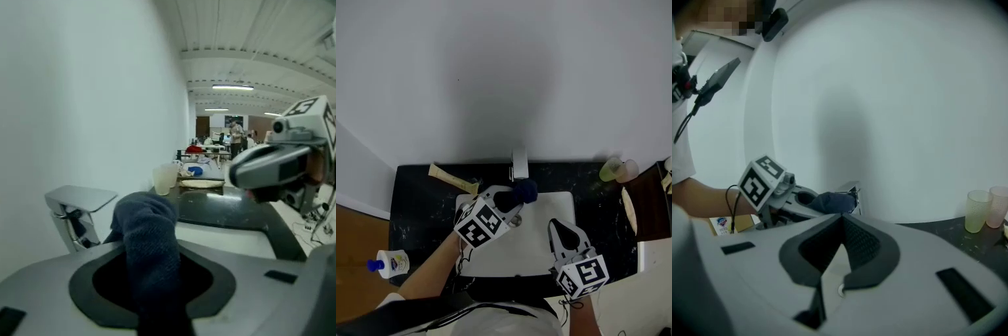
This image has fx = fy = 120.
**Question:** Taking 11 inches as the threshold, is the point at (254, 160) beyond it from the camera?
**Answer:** no

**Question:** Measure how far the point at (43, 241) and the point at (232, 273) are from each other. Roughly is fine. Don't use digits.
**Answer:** ten inches

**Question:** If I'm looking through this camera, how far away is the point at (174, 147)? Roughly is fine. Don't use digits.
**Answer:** fifty-two inches

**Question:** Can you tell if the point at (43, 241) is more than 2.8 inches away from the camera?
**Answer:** yes

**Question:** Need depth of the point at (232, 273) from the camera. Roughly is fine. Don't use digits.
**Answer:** two inches

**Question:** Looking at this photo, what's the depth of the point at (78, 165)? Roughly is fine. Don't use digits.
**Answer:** eight inches

